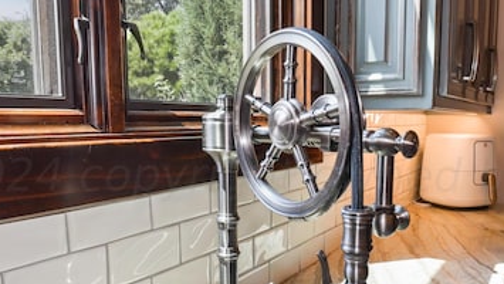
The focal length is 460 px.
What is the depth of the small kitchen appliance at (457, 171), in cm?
185.3
